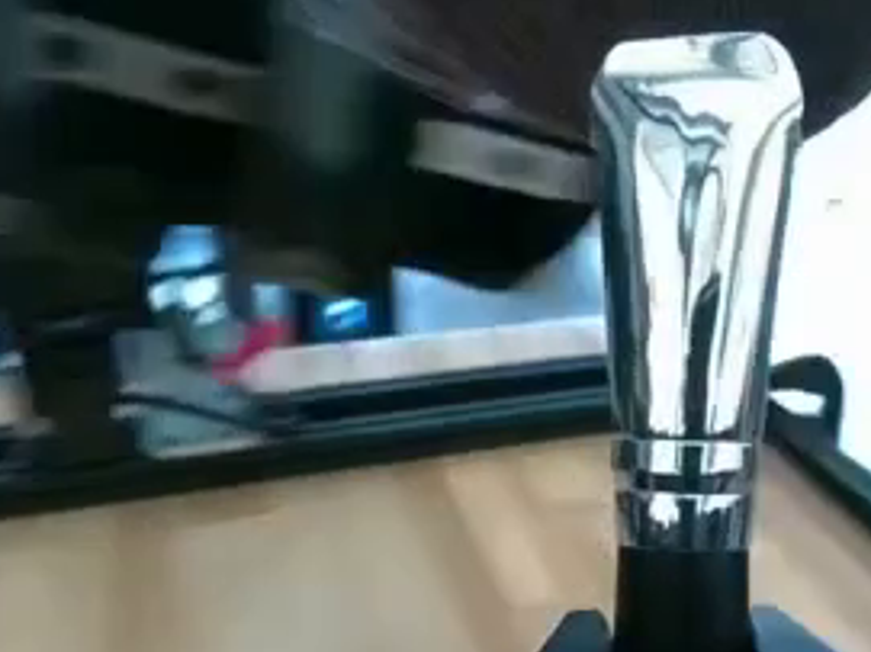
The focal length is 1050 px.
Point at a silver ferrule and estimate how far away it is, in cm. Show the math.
Location: (695, 94)
Endpoints: (693, 36), (723, 546)
Size in the image = √((723 − 693)² + (546 − 36)²) = 511 px
Real size ≈ 4.2 cm
Depth = focal length × real size ÷ size in the image = 1050 × 4.2 ÷ 511 = 8.6 cm
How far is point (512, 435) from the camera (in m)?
0.599
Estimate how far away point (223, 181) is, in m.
0.186
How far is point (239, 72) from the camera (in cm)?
17.6
